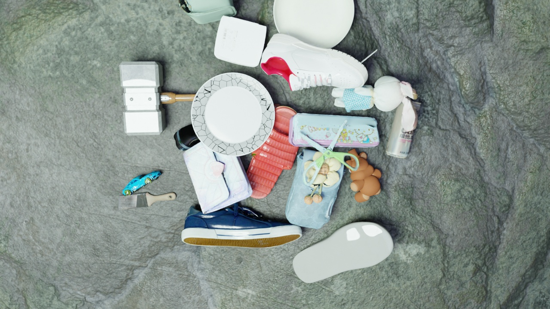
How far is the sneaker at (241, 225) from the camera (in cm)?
98.2
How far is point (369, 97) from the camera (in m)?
0.860
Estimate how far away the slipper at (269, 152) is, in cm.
94.3
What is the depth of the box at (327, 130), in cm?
91.7
